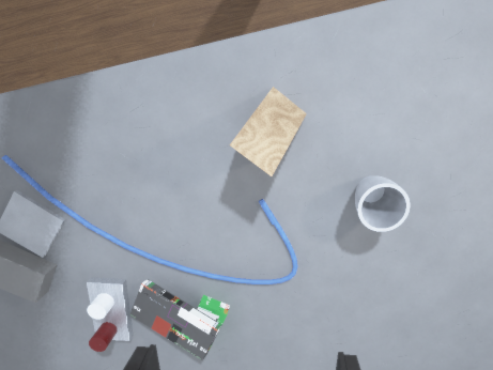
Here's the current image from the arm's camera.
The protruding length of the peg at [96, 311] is 0.9 inches.
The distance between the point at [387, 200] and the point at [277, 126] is 6.2 inches.
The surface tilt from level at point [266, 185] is 0°.
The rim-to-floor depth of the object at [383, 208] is 2.4 inches.
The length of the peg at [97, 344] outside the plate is 1.2 inches.
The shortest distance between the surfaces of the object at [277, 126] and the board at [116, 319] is 10.3 inches.
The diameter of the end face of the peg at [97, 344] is 0.9 inches.
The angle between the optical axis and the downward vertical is 18°.
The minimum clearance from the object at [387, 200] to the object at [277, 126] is 3.6 inches.
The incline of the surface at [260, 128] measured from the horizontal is 60°.
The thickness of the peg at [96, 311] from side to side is 0.9 inches.
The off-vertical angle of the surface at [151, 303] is 75°.
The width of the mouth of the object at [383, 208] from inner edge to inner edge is 1.8 inches.
